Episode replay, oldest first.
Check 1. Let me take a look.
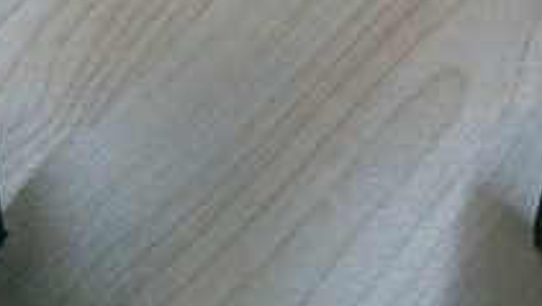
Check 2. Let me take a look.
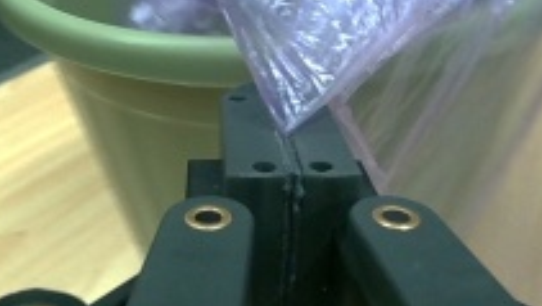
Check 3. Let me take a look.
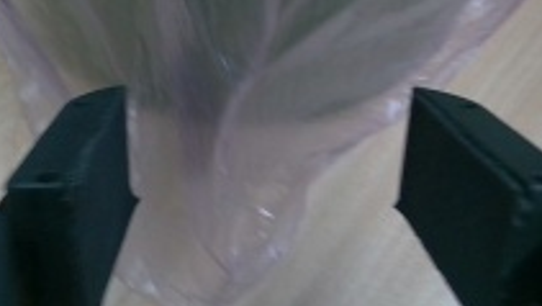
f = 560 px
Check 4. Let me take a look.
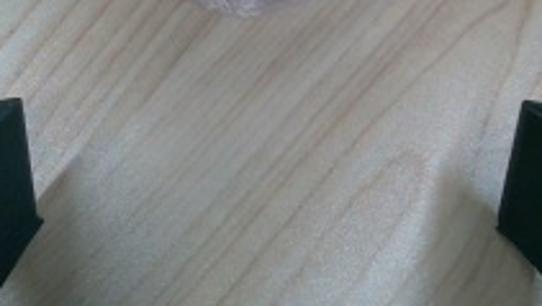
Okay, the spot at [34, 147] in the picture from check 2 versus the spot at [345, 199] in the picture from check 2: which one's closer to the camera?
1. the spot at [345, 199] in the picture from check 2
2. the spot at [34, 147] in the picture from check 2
1
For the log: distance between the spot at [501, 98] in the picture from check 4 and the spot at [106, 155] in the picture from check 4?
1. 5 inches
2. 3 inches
2
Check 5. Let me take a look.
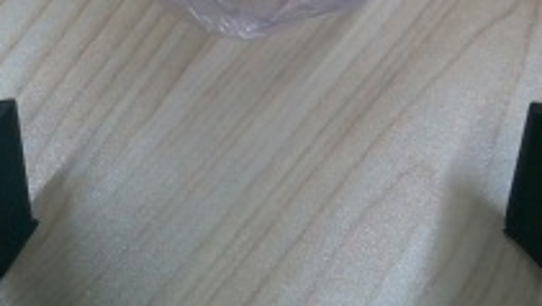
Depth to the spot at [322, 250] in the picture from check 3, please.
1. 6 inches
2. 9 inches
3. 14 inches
1
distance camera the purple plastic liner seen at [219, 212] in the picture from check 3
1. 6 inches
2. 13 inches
1
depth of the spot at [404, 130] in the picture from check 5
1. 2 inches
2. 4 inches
2
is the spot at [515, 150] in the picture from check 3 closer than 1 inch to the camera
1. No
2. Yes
1
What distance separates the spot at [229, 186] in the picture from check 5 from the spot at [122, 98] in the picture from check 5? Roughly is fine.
1 inch
